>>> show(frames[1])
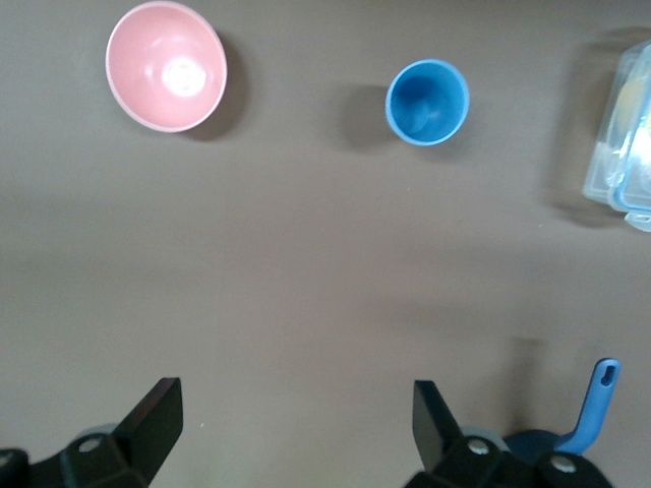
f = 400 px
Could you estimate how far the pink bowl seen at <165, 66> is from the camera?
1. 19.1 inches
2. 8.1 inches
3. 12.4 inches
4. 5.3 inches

1

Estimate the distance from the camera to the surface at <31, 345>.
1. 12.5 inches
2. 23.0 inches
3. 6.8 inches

2

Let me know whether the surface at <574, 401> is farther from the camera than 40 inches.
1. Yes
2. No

2

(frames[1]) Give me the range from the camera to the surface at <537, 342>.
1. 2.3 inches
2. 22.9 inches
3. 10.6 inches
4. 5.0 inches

2

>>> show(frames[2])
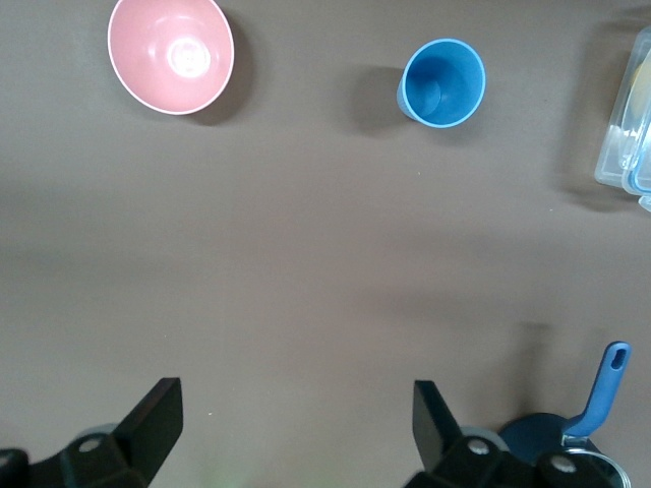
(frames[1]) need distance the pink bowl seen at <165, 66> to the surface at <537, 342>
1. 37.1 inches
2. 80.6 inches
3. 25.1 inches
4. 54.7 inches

3

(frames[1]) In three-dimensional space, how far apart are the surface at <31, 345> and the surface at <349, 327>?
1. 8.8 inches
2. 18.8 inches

2

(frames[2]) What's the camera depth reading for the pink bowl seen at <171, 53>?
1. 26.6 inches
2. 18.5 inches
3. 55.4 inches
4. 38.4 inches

2

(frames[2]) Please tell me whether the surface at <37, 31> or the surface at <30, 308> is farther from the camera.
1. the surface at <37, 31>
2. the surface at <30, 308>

2

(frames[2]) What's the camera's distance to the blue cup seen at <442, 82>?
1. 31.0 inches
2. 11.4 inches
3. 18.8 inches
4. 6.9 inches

3

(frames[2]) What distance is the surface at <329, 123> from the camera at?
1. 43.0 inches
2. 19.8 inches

2

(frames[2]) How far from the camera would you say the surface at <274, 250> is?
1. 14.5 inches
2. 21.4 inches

2

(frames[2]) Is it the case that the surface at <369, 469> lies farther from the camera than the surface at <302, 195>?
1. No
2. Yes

2

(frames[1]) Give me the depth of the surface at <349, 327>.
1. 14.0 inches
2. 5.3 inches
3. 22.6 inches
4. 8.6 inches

3

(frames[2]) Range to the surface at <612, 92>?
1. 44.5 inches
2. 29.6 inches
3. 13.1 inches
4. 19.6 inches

4

